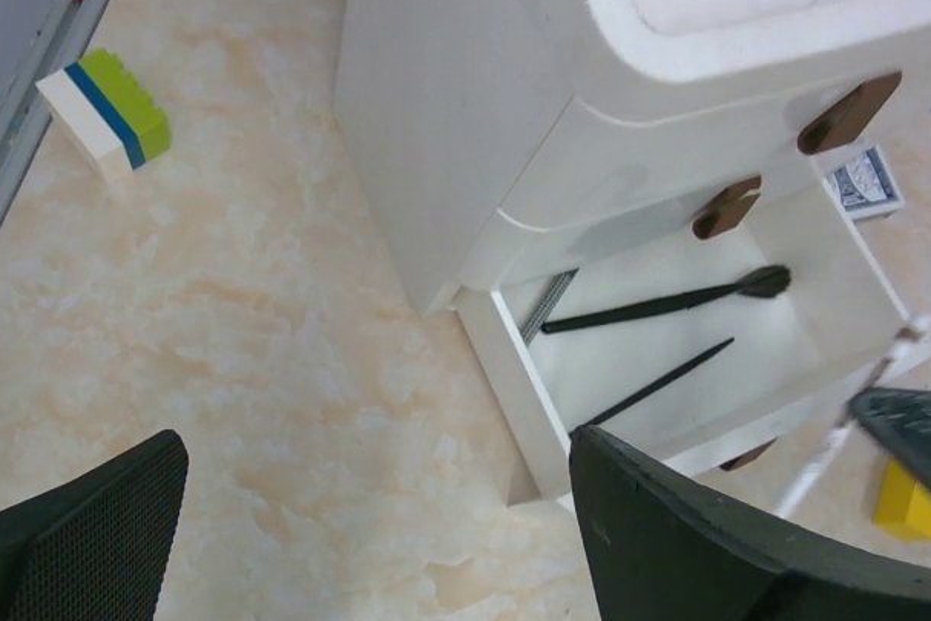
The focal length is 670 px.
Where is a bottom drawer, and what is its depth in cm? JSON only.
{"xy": [812, 335], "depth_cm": 45.1}
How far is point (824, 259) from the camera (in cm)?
42.4
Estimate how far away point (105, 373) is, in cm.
39.0
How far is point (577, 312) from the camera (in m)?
0.434
